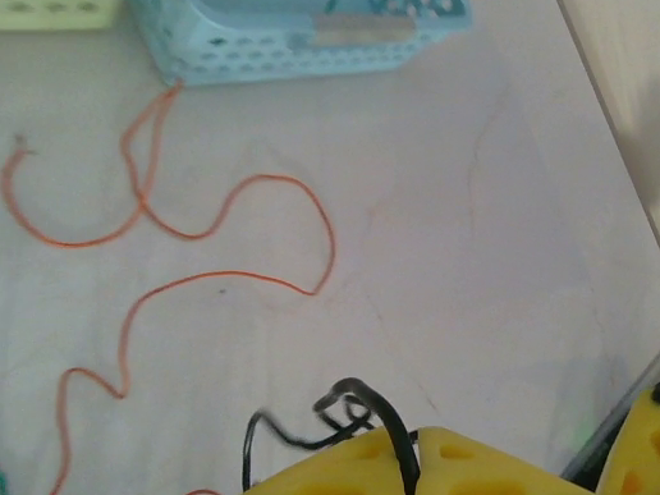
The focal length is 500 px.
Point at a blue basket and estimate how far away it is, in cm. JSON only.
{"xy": [220, 21], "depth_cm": 23.2}
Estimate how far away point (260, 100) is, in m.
0.331
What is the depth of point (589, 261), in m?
0.527
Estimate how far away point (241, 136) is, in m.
0.316
